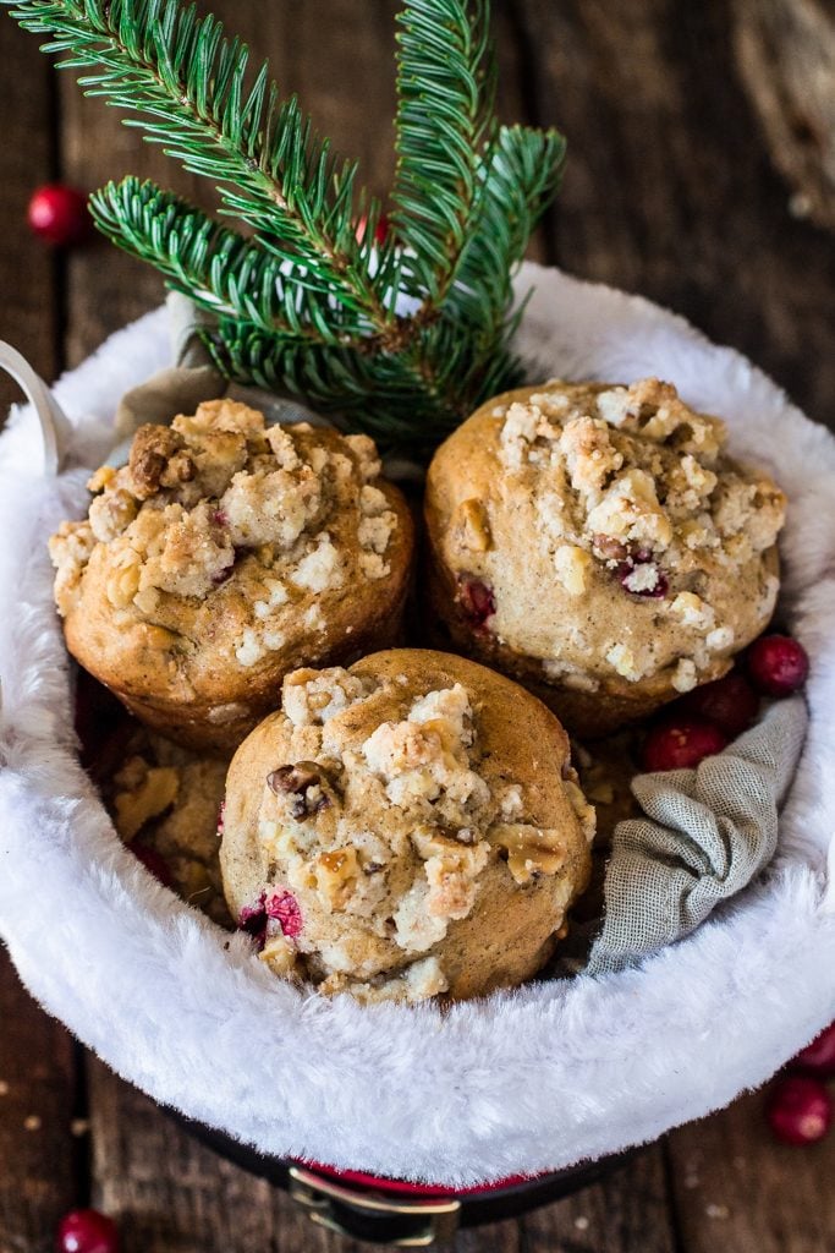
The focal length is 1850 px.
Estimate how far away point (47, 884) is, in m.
0.36
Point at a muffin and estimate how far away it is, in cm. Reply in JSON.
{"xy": [406, 830], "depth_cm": 34.7}
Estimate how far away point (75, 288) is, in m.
0.56
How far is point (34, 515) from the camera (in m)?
0.41
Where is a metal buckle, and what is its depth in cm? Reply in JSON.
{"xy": [373, 1213], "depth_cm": 44.3}
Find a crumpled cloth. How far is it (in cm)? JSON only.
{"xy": [696, 840], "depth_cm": 37.5}
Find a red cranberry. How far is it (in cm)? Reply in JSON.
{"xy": [724, 702], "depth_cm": 41.1}
